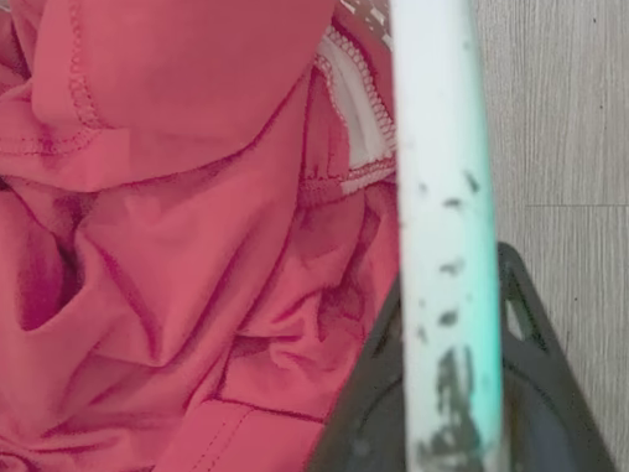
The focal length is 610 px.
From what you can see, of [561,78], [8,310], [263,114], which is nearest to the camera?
[263,114]

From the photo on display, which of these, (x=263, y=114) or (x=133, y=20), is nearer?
(x=133, y=20)

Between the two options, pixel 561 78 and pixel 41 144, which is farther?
pixel 561 78

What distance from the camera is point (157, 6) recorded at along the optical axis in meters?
0.143

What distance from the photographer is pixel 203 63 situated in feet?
0.507

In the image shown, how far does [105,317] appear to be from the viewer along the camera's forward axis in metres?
0.196

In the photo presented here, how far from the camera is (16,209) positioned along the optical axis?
0.205 meters

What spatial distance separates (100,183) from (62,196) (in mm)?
24

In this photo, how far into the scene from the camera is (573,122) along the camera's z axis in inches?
15.50

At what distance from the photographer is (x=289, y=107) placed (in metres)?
0.177

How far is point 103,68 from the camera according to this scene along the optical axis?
5.93 inches

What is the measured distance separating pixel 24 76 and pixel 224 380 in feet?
0.388

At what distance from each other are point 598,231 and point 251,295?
0.946 feet

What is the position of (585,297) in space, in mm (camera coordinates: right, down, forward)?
(184, 45, 398)

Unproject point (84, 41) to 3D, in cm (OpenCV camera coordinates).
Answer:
(-5.1, -4.5, 14.9)

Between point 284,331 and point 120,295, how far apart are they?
0.048 meters

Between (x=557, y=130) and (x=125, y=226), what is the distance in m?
0.310

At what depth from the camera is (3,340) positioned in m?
0.198

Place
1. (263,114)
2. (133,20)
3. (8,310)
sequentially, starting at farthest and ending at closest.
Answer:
1. (8,310)
2. (263,114)
3. (133,20)

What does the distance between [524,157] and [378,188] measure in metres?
0.247

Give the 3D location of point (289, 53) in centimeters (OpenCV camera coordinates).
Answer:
(-0.7, -4.9, 16.4)

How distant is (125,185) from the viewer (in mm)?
188
